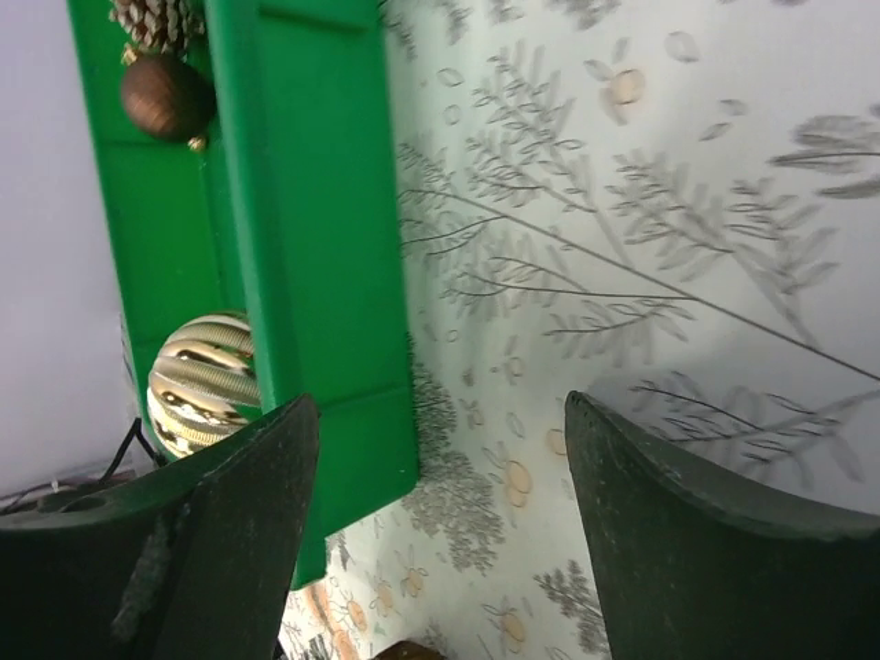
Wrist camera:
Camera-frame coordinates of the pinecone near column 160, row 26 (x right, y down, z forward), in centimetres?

(-15.7, -17.1, 29.4)

